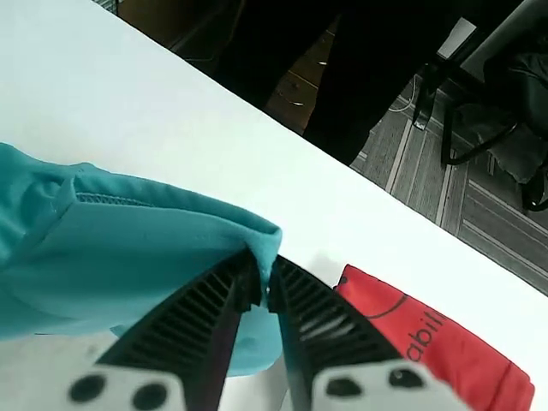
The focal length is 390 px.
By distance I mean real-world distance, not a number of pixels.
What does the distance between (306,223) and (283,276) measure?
272 millimetres

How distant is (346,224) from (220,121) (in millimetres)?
176

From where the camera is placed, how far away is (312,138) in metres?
0.857

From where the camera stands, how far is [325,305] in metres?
0.106

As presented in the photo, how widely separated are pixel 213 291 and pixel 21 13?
444mm

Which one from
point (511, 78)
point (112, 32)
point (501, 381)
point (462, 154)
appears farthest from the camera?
point (462, 154)

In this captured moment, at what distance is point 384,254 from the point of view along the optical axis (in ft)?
1.347

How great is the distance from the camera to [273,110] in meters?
1.316

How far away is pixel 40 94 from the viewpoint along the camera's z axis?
362 mm

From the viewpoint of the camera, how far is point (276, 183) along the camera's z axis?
1.331 feet

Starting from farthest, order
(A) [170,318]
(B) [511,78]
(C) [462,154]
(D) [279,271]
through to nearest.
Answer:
(C) [462,154], (B) [511,78], (D) [279,271], (A) [170,318]

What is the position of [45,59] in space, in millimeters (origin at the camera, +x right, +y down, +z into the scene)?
(-234, -145, 382)

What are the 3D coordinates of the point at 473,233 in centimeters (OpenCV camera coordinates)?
(72.7, 10.5, 147.3)

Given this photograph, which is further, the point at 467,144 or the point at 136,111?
the point at 467,144

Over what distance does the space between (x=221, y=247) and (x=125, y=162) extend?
254 millimetres

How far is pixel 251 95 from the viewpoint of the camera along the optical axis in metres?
0.869

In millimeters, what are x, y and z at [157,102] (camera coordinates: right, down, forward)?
(-130, -108, 404)

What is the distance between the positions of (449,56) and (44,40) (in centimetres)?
168.6

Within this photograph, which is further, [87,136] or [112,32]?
[112,32]

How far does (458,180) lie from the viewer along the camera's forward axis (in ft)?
5.219

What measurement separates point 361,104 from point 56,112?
528 millimetres

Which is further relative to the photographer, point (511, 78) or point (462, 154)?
point (462, 154)

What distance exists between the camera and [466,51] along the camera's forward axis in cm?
156.5
